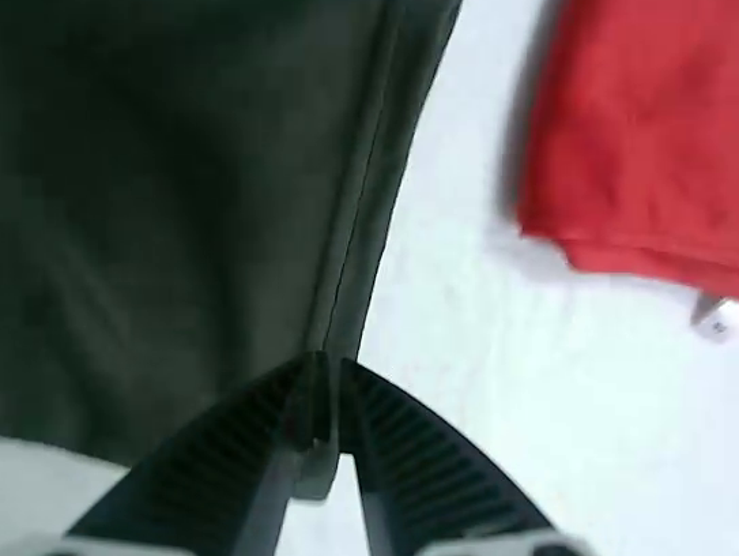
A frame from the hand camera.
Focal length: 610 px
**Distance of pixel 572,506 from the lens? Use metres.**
0.222 metres, roughly.

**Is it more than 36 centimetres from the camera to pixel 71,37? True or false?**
false

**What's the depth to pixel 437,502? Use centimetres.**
About 9.1 centimetres from the camera.

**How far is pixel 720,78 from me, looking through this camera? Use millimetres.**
About 188 millimetres.

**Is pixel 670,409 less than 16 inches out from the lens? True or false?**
true

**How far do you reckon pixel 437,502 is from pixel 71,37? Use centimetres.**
Somewhere around 17.8 centimetres.

